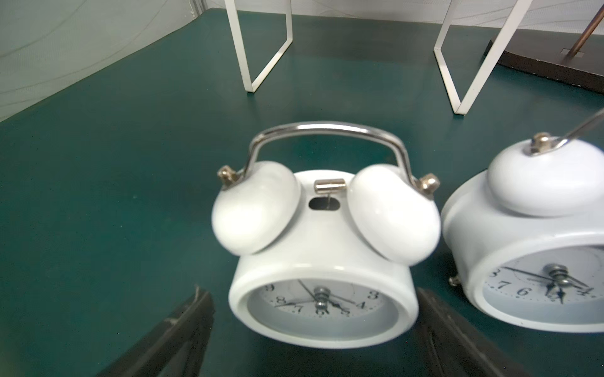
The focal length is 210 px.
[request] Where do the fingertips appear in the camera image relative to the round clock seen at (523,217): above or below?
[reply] below
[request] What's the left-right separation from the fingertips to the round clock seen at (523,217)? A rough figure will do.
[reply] right: 4 inches
